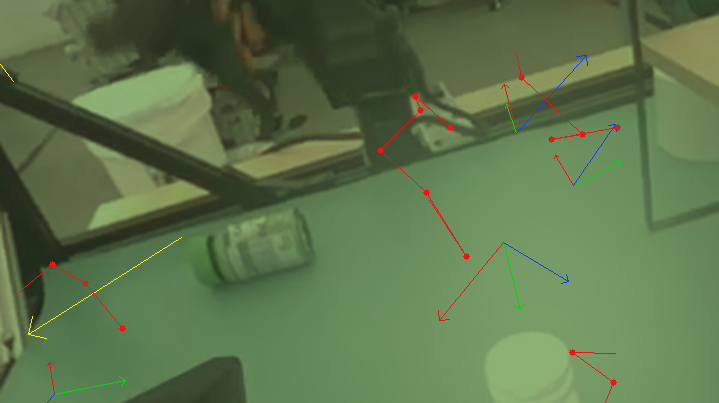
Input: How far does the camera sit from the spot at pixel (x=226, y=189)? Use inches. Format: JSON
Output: {"answer_in": 27.4}
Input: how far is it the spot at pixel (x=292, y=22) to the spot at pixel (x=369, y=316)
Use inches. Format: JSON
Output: {"answer_in": 8.3}
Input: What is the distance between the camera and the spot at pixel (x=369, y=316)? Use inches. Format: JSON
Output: {"answer_in": 20.3}
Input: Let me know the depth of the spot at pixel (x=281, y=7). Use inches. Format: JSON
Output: {"answer_in": 19.2}
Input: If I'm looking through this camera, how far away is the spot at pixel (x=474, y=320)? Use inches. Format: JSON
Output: {"answer_in": 18.7}
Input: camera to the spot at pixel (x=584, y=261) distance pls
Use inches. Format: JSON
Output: {"answer_in": 19.5}
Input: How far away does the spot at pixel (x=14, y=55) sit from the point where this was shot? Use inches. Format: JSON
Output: {"answer_in": 194.9}
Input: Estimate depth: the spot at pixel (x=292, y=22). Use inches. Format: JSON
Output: {"answer_in": 19.7}
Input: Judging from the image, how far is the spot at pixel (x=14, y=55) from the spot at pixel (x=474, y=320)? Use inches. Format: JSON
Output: {"answer_in": 202.3}
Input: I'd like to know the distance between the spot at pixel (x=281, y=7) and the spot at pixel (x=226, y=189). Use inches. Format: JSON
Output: {"answer_in": 9.9}
